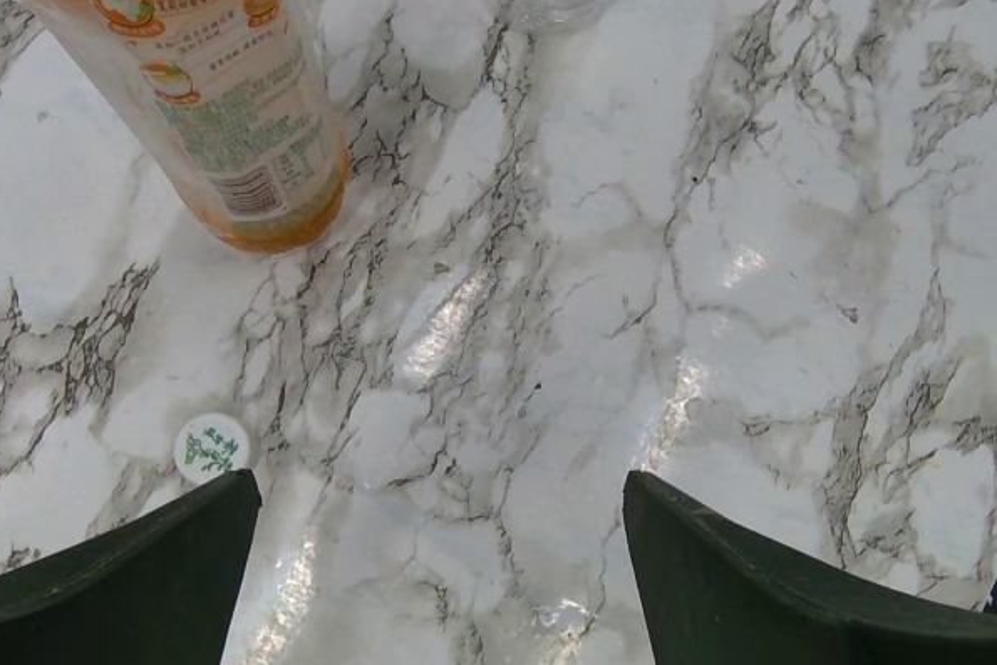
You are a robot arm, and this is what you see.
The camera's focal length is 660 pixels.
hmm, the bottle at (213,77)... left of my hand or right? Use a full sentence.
The side of the gripper that the bottle at (213,77) is on is the left.

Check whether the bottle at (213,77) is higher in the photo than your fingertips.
Yes.

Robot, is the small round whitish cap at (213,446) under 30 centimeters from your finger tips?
Yes.

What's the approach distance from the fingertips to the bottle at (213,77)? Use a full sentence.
Along the gripper's pointing direction, the bottle at (213,77) lies ahead of the fingertips by 8.1 centimeters.

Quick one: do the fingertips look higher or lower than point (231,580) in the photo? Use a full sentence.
In the photo, the fingertips appear higher than point (231,580).

